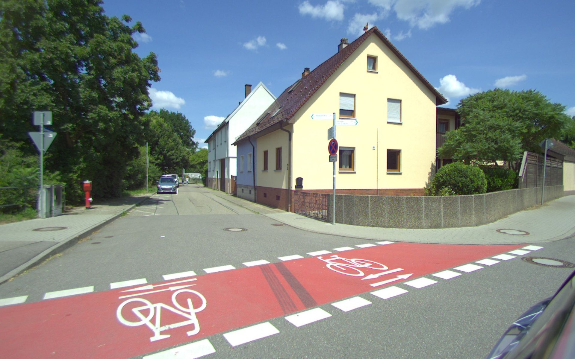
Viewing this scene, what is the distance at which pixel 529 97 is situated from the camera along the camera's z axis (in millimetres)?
12927

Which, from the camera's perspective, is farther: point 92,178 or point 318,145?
point 92,178

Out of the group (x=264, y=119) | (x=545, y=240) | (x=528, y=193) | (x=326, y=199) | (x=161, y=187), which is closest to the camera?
(x=545, y=240)

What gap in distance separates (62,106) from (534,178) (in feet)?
69.5

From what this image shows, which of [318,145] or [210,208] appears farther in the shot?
[210,208]

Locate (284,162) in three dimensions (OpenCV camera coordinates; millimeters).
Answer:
(39, -686, 15335)

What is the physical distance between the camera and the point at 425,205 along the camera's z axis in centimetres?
891

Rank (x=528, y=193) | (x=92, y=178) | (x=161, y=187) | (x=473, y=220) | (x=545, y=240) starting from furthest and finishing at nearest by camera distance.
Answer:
(x=161, y=187)
(x=92, y=178)
(x=528, y=193)
(x=473, y=220)
(x=545, y=240)

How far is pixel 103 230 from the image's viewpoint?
8626 mm

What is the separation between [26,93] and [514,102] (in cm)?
2035

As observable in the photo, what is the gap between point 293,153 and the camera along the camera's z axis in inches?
562

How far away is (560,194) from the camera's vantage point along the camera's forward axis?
17.5 metres

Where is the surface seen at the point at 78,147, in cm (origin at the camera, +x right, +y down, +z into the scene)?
(-1022, -134, 1478)

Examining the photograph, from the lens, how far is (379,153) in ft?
52.2

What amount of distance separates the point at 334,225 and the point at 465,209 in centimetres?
392

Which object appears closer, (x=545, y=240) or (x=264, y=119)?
(x=545, y=240)

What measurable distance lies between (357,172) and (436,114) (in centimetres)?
884

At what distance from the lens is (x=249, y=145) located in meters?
21.6

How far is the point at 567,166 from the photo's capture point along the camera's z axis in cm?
1926

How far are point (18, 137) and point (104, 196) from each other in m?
7.29

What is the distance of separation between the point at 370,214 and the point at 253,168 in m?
12.2

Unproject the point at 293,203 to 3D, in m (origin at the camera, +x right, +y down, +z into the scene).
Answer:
(0.50, 1.25, 14.30)

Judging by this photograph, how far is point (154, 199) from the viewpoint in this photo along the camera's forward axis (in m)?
20.4
